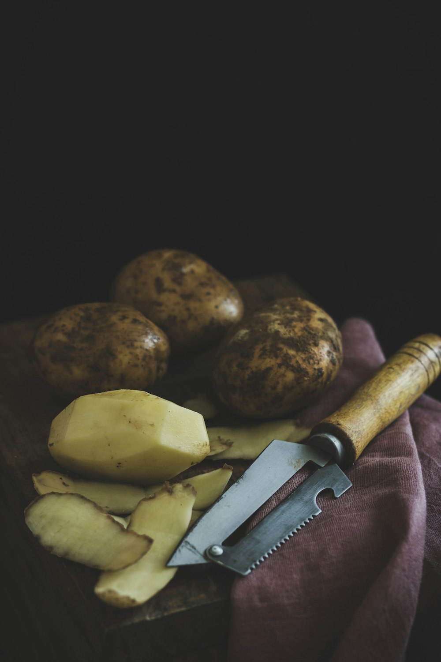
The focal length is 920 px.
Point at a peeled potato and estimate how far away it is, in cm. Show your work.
Location: (127, 437)
Edge pixels: (49, 434), (207, 439)
Size in the image = sqrt((207 - 49)**2 + (439 - 434)**2) = 158 px
True size ~ 8.1 cm
Depth = focal length * true size / size in the image = 920 * 8.1 / 158 = 47.2 cm
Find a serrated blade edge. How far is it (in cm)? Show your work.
Location: (282, 521)
Edge pixels: (225, 566), (341, 471)
Size in the image = sqrt((341 - 225)**2 + (566 - 471)**2) = 150 px
True size ~ 7.3 cm
Depth = focal length * true size / size in the image = 920 * 7.3 / 150 = 44.8 cm
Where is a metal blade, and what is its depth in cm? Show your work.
Location: (244, 498)
Edge pixels: (169, 566), (305, 444)
Size in the image = sqrt((305 - 169)**2 + (566 - 444)**2) = 183 px
True size ~ 9.1 cm
Depth = focal length * true size / size in the image = 920 * 9.1 / 183 = 45.7 cm
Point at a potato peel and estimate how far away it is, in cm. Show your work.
Location: (84, 532)
Edge pixels: (26, 508), (142, 555)
Size in the image = sqrt((142 - 26)**2 + (555 - 508)**2) = 125 px
True size ~ 6.0 cm
Depth = focal length * true size / size in the image = 920 * 6.0 / 125 = 44.2 cm
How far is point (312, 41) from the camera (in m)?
0.691
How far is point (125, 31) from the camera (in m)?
0.661
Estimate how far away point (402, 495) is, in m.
0.454
